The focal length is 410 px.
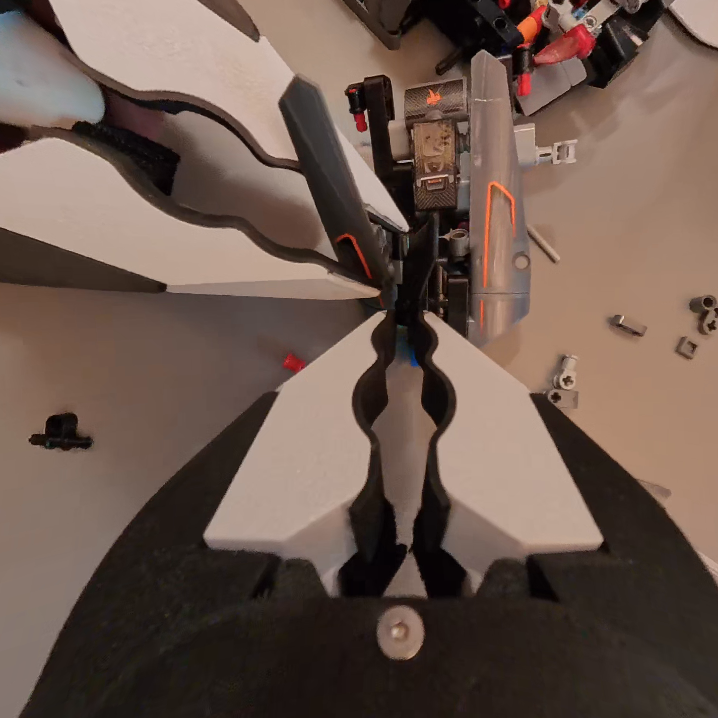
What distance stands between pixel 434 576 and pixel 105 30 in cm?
20.8

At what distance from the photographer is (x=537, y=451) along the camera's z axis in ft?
0.250

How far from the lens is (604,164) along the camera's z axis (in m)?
0.182

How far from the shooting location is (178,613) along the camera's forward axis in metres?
0.058

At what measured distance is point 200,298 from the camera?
19.6cm

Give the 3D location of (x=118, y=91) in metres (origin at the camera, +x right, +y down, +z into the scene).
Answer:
(-0.054, -0.062, 0.100)

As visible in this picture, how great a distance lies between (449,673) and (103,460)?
0.630 ft

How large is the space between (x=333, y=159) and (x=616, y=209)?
0.154m

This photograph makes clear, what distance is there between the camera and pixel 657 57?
18.3 centimetres

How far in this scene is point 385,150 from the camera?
0.165 m

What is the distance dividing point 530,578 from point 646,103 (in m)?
0.232

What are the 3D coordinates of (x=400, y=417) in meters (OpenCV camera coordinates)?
(0.020, 0.027, 0.184)

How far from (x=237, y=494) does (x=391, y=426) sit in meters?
0.117

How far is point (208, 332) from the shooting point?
0.195 metres

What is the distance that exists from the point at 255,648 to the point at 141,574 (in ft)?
0.077

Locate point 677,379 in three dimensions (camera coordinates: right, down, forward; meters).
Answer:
(0.150, 0.010, 0.173)

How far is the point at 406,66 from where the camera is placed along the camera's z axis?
19.4 centimetres

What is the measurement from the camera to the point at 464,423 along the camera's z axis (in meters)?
0.084
